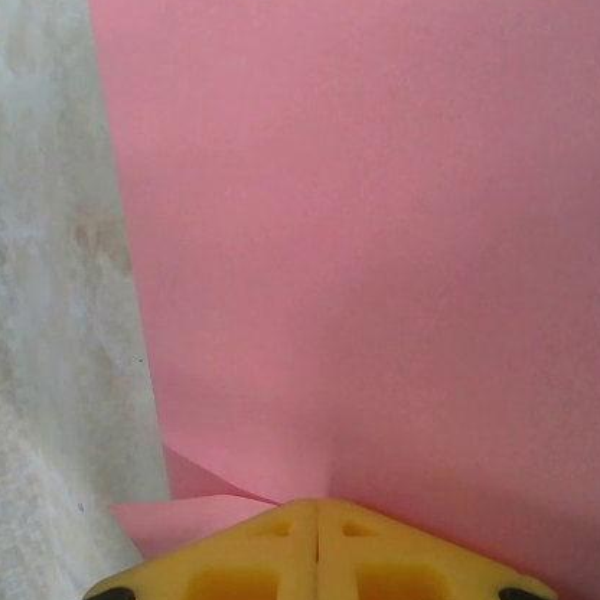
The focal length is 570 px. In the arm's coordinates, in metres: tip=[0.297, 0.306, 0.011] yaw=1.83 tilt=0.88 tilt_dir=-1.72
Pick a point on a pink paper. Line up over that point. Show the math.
Pink paper: at (398, 173)
Going straight down, the gripper lands at: (335, 521)
Offset right in the picture ~ 0.015 m
Offset up in the picture ~ 0.056 m
Picture right, in the arm's axes = (cos(yaw), sin(yaw)) = (cos(1.83), sin(1.83)) = (-0.256, 0.967)
Picture up, in the arm's axes = (-sin(yaw), cos(yaw)) = (-0.967, -0.256)
Move = offset right * picture right + offset up * picture up = 0.015 * (-0.256, 0.967) + 0.056 * (-0.967, -0.256) = (-0.058, 0.000) m
New position = tip + move = (0.297, 0.306) + (-0.058, 0.000) = (0.239, 0.306) m
Length of the move = sqrt((-0.058)**2 + 0.000**2) = 0.058 m
Already lined up (within 0.02 m)? 0.058 >= 0.02, so no
